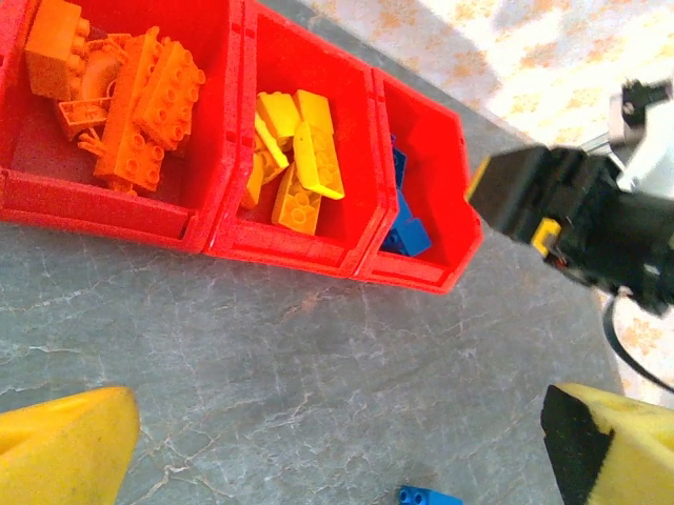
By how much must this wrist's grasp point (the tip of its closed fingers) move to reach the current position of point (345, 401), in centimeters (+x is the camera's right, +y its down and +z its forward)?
(1.0, 8.4, 23.8)

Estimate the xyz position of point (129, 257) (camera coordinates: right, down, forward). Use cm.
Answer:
(-13.1, 0.2, 26.7)

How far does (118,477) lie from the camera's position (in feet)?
0.29

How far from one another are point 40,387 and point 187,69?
0.21 m

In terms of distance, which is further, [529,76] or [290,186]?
[529,76]

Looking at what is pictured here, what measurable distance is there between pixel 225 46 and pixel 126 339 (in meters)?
0.20

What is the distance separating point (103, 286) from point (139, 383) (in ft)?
0.21

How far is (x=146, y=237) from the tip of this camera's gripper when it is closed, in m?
0.19

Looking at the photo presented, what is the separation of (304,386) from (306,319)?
0.170 ft

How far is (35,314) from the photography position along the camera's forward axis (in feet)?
0.75

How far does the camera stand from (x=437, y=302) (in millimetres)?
437

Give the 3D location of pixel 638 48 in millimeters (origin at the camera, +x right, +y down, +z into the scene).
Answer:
(437, -291, 585)

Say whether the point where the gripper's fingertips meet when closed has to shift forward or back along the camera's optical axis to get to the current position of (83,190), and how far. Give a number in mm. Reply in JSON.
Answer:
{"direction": "forward", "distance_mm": 127}

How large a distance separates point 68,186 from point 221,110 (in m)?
0.10

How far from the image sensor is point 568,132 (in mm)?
735

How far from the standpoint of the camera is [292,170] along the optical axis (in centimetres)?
33.6

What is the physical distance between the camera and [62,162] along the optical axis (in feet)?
0.84

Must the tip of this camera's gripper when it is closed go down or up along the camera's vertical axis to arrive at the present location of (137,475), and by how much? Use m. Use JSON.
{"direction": "down", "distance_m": 0.091}

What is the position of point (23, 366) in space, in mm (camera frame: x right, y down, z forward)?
(-164, 60, 218)

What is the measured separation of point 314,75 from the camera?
352 mm

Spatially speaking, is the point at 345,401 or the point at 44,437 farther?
the point at 345,401

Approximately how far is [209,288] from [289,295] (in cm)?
6.5

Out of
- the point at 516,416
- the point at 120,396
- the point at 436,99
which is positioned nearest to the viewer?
the point at 120,396

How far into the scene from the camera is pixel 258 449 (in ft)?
0.91

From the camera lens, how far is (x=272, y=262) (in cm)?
29.7

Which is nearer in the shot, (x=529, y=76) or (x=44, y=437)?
(x=44, y=437)

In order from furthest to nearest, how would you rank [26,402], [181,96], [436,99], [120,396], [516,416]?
1. [436,99]
2. [516,416]
3. [181,96]
4. [26,402]
5. [120,396]
